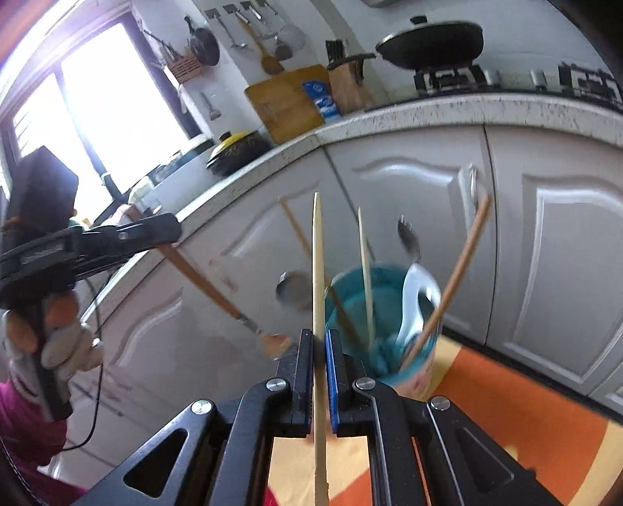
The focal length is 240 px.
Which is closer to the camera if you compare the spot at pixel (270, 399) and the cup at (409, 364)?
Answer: The spot at pixel (270, 399).
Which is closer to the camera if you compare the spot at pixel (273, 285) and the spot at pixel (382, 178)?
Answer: The spot at pixel (382, 178).
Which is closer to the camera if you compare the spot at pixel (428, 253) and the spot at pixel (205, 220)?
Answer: The spot at pixel (205, 220).
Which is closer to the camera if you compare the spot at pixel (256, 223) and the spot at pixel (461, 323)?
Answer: The spot at pixel (256, 223).
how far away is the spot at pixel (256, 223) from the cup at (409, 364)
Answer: Around 19.9 in.
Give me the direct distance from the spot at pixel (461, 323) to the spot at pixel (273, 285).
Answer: Around 24.0 in.
